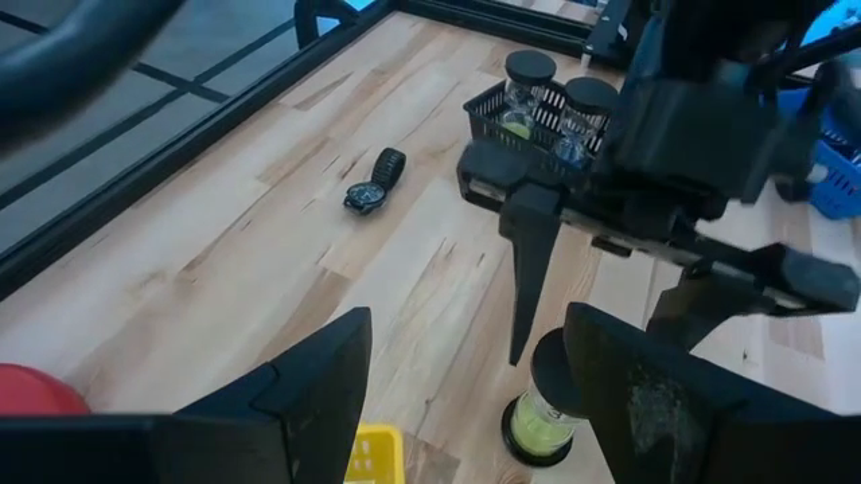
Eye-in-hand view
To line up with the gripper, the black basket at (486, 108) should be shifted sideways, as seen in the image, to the left.
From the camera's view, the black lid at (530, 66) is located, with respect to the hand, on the right.
